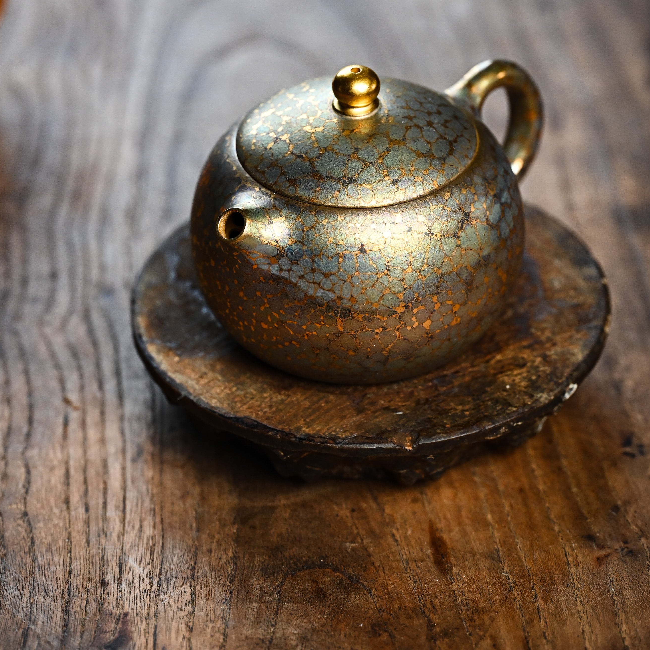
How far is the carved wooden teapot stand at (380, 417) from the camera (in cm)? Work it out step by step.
Opposite edges: (137, 351), (609, 327)
Actual span ≈ 11.8 cm
Apparent span = sqrt((609 - 137)^2 + (351 - 327)^2) = 473 px
Focal length ≈ 2540 px
Distance = focal length * actual span / apparent span = 2540 * 11.8 / 473 = 63.4 cm
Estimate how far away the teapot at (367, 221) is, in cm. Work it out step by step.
Opposite edges: (190, 221), (525, 221)
Actual span ≈ 8.2 cm
Apparent span = 525 - 190 = 335 px
Distance = focal length * actual span / apparent span = 2540 * 8.2 / 335 = 62.2 cm
